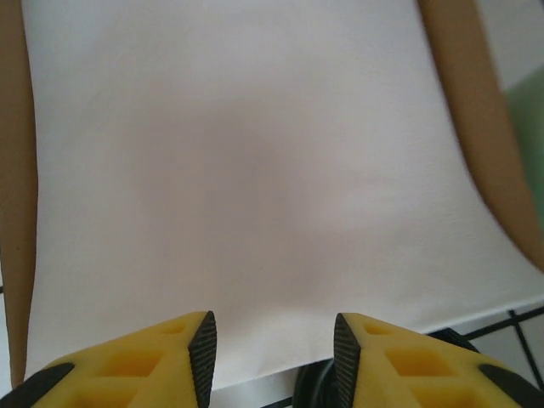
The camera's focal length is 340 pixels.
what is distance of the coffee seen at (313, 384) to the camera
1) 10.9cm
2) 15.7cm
2
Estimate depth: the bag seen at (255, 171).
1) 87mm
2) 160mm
2
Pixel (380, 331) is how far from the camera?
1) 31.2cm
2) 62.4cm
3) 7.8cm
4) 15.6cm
3
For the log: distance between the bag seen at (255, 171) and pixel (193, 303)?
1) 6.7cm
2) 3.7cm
1
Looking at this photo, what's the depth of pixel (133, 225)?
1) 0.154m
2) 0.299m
1
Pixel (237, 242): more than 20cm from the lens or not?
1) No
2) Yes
1
